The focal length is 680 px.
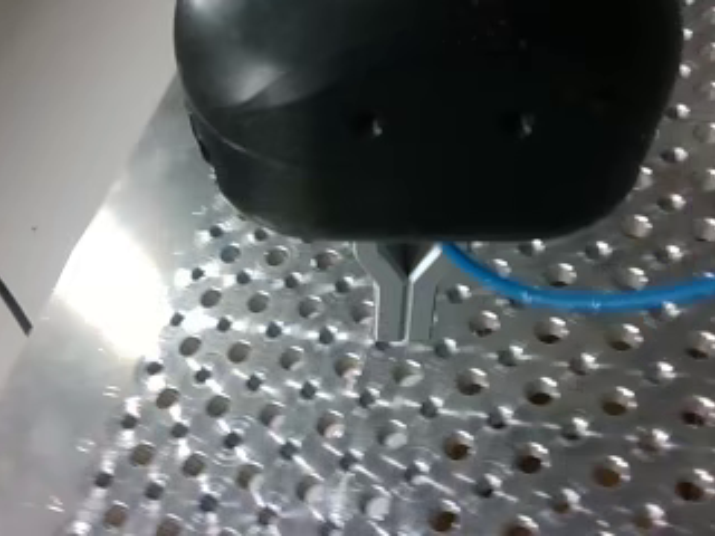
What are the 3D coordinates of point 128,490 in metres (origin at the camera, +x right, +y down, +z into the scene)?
(-0.074, 0.071, 0.216)

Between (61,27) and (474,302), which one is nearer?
(474,302)

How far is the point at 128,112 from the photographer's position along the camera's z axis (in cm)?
149.6

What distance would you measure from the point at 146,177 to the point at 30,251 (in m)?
1.172

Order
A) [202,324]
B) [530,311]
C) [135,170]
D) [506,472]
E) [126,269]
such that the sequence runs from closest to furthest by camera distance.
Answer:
1. [506,472]
2. [530,311]
3. [202,324]
4. [126,269]
5. [135,170]

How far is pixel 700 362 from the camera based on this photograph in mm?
189

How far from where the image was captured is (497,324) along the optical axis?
0.213 meters

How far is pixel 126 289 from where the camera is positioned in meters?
0.264

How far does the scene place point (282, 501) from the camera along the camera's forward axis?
201mm

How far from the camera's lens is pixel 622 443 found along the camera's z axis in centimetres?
18.3

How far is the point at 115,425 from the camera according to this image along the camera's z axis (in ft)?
0.759

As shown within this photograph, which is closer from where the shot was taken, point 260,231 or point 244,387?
point 244,387

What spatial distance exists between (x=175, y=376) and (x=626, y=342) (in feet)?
0.485

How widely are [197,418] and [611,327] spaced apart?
0.134 meters

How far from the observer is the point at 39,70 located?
168.3 cm

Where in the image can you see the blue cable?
(631, 300)

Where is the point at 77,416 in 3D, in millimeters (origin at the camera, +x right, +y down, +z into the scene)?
(-99, 52, 238)

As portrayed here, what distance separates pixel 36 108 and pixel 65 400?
1.559 m
